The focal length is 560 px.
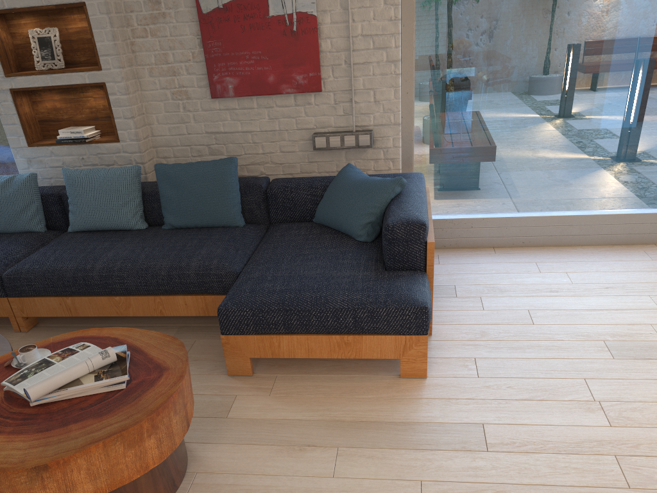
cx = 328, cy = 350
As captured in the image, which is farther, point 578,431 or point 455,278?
point 455,278

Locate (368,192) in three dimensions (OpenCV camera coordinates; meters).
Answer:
(0.23, -0.90, 3.16)

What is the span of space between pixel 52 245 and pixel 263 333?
1.72 metres

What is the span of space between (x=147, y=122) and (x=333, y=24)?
1.44 metres

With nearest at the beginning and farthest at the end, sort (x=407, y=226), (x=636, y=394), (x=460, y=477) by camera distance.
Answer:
(x=460, y=477), (x=636, y=394), (x=407, y=226)

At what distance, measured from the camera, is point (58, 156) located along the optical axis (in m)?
3.91

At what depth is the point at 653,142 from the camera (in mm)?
3646

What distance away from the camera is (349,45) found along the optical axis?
3.47 meters

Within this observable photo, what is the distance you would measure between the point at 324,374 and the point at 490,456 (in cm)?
93

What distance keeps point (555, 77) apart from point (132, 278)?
9.45 feet

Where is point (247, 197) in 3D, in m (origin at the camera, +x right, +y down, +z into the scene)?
(-0.52, -0.99, 3.60)

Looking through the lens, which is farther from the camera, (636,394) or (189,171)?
(189,171)

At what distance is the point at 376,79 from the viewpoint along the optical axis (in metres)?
3.57

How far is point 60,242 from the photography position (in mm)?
3530

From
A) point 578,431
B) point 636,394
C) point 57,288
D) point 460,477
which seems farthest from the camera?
point 57,288

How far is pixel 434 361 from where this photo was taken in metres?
2.82

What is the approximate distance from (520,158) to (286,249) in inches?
71.9

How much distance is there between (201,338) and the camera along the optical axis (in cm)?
320

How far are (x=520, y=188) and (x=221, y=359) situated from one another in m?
2.42

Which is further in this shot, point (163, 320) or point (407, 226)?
point (163, 320)

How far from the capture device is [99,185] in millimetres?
3554

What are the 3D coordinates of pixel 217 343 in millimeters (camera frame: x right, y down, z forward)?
(-625, -40, 3139)

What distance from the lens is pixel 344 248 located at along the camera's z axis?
3.08 metres
